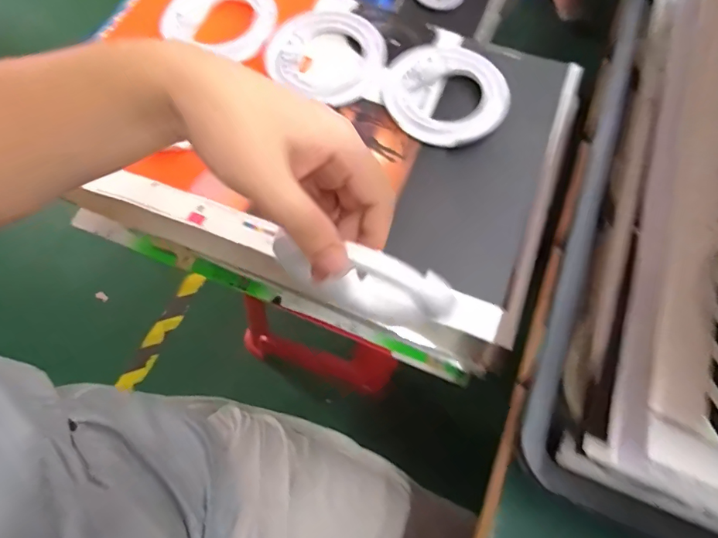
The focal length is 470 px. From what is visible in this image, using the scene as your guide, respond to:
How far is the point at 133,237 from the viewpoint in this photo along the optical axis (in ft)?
2.091

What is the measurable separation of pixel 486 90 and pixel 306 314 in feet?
1.119

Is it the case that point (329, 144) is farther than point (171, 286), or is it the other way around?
point (171, 286)

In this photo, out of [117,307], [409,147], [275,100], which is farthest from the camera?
[117,307]

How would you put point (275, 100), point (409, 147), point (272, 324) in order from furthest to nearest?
point (272, 324) > point (409, 147) > point (275, 100)

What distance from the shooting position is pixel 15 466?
0.766 ft

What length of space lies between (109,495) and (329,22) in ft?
1.744

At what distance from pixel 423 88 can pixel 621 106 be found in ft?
0.690

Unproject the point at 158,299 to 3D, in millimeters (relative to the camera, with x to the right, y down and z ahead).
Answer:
(-511, 78, 1191)

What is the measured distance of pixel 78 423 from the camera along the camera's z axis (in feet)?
1.302

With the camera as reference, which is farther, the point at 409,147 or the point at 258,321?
the point at 258,321

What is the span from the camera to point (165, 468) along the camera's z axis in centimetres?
42.0

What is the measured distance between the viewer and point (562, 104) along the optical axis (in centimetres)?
51.8

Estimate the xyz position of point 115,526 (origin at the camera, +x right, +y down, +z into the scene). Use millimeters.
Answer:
(-177, 187, 340)

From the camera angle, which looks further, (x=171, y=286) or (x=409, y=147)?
(x=171, y=286)

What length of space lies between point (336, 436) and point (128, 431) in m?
0.261

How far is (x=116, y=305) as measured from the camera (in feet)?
3.890

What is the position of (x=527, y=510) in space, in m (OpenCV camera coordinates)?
(0.134, 0.193, 0.373)

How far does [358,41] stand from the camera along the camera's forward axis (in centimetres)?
54.4

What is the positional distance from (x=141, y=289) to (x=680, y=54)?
1.175 meters

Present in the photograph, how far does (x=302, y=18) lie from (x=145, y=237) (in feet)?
1.148

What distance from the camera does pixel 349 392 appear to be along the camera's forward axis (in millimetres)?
1028

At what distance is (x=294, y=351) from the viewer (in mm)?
1030
